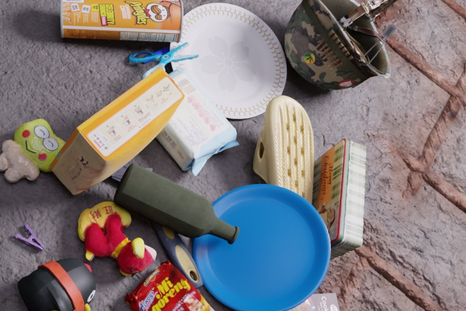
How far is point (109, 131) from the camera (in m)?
0.888
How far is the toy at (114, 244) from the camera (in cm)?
92.8
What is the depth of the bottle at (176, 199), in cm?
94.8
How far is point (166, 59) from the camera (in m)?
1.068
